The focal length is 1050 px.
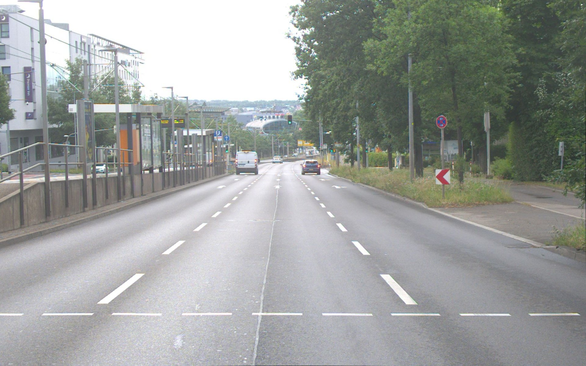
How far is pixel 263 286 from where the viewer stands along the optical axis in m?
12.9

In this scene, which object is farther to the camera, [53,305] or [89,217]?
[89,217]

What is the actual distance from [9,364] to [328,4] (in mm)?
37364

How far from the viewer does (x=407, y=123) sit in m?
46.7

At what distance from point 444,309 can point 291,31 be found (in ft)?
123

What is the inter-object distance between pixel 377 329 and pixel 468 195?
84.4 ft

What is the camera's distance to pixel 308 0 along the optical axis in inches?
1726

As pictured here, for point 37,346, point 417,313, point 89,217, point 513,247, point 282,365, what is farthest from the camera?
point 89,217

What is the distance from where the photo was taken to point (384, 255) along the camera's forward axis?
17398mm

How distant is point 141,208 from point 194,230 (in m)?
9.90

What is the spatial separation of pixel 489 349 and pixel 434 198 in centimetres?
2697

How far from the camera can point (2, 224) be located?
65.4 feet

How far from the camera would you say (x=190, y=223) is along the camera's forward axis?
25478 mm

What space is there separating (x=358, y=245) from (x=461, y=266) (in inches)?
159

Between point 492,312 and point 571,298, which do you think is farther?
point 571,298

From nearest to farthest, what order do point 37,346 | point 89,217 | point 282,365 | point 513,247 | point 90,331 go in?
1. point 282,365
2. point 37,346
3. point 90,331
4. point 513,247
5. point 89,217

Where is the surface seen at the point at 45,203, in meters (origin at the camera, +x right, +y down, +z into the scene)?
(-5.58, 0.54, 23.69)

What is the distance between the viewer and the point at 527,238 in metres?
20.8

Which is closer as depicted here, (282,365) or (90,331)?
(282,365)

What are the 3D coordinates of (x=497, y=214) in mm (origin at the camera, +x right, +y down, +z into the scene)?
(5768, 985, 29219)

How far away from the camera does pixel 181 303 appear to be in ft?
37.8

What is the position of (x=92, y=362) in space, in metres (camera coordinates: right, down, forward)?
(-1.53, 1.40, 8.03)

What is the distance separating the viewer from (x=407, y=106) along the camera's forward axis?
47.6 meters
